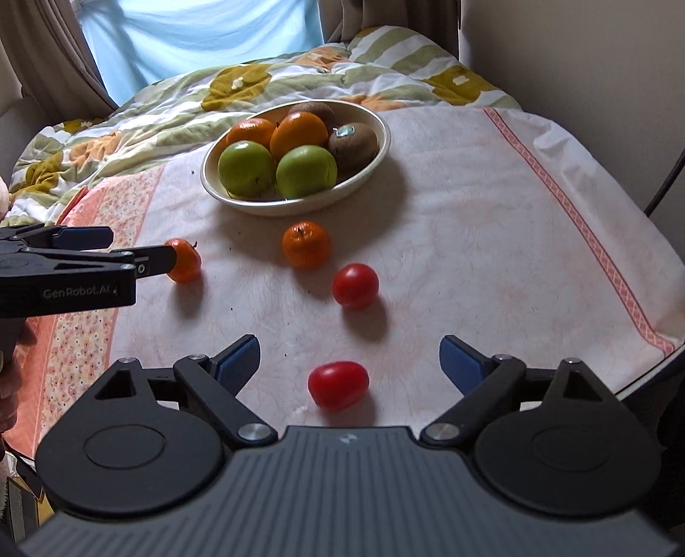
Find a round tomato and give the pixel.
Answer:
[354,285]

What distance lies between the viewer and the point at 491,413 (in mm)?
63

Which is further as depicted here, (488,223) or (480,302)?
(488,223)

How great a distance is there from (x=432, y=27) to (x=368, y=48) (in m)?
0.420

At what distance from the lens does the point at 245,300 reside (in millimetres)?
241

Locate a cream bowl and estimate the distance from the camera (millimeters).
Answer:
[386,140], 294 millimeters

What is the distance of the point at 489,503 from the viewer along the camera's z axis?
36 mm

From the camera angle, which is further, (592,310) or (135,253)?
(592,310)

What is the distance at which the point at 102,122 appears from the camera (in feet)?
3.526

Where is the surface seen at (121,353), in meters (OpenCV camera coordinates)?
(-0.195, 0.078, 0.218)

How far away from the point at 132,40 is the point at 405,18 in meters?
1.302

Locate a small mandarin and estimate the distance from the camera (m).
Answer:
(184, 266), 0.239 m

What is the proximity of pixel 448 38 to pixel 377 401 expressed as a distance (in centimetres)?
151.8

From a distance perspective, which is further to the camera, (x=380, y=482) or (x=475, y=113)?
(x=475, y=113)

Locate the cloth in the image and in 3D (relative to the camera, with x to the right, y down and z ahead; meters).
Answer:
[492,222], at (0.131, -0.036, 0.265)

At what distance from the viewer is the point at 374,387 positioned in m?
0.193

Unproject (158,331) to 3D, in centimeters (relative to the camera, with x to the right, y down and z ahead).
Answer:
(-15.8, 5.7, 22.9)

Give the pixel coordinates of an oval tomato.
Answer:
(338, 384)

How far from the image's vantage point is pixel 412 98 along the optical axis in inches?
28.85

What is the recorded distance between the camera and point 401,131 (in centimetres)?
36.3

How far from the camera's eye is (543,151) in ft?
1.053

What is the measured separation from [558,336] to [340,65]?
42.16 inches
